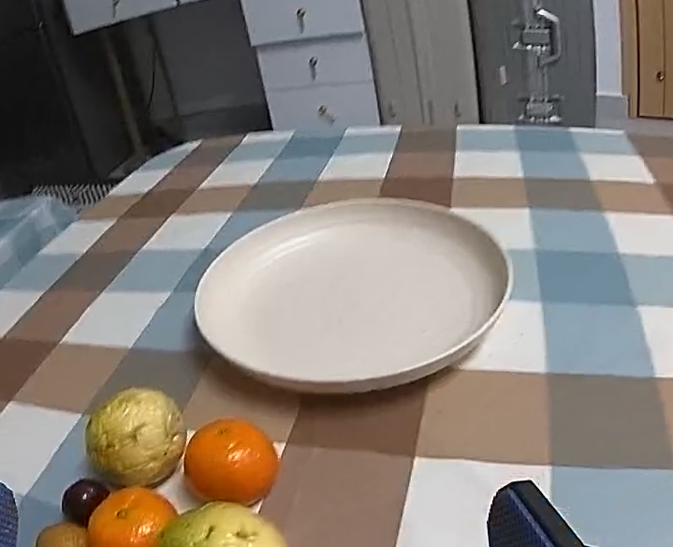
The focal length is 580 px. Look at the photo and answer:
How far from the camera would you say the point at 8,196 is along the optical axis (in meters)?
2.109

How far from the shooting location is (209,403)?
0.311 metres

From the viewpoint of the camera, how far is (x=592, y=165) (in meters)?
0.517

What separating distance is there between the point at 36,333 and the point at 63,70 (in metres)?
1.733

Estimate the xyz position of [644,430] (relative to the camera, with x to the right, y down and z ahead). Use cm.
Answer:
(15.8, 7.3, 25.2)

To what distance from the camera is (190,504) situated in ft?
0.824

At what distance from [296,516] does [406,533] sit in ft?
0.166

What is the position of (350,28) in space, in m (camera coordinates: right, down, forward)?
(0.059, -0.710, 1.563)

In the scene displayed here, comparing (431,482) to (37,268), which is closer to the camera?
(431,482)

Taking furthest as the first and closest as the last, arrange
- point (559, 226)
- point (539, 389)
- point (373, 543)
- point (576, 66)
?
point (576, 66) → point (559, 226) → point (539, 389) → point (373, 543)

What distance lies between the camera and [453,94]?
5.272 ft

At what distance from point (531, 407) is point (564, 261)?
146 mm

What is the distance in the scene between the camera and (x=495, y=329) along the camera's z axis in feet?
1.101

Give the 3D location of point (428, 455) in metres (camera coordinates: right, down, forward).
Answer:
(0.045, 0.085, 0.261)

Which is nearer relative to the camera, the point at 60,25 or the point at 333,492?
the point at 333,492

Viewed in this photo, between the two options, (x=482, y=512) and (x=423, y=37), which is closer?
(x=482, y=512)

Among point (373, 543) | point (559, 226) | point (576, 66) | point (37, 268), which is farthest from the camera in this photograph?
point (576, 66)

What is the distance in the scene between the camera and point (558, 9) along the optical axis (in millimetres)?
1375

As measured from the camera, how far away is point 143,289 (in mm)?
429

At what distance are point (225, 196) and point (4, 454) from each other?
0.339m

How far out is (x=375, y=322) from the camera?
35.1cm

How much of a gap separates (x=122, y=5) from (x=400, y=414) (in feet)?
5.748

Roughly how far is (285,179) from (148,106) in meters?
1.782
